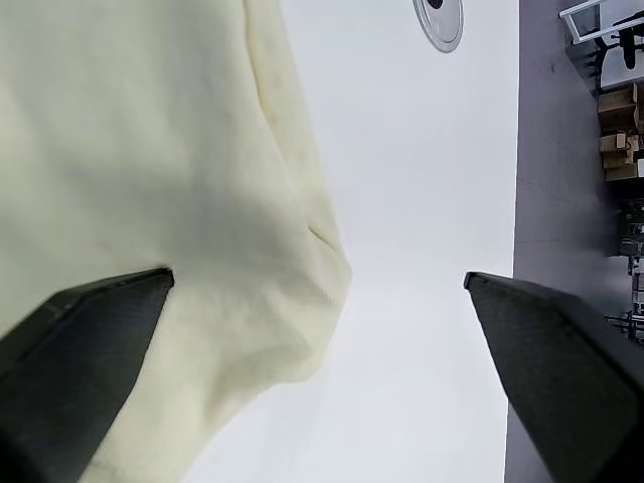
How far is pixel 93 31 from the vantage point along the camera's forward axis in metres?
0.07

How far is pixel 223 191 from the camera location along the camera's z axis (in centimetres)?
9.1

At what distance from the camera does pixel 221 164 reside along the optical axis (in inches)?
3.51

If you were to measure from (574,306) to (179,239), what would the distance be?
9.6cm

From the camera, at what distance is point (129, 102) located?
0.07 m

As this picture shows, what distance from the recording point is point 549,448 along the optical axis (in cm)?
6.2

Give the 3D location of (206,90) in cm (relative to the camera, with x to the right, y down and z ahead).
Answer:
(-3.2, -4.7, 8.5)

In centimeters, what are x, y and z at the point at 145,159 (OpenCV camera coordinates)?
(-4.5, -2.5, 7.8)

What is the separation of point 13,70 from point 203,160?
0.135 ft

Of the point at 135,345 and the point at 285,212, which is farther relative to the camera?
the point at 285,212

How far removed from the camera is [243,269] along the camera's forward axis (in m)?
0.10

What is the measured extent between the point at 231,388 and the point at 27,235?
0.230 feet

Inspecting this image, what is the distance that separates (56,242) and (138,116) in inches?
1.39

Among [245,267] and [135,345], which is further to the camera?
[245,267]

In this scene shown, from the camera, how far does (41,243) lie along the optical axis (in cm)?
6.6

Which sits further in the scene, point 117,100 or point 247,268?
point 247,268

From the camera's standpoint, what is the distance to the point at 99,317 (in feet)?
0.21

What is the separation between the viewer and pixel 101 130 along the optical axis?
0.234 ft

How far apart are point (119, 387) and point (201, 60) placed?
0.284ft

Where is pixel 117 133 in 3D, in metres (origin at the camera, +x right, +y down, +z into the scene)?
(-0.049, -0.030, 0.073)
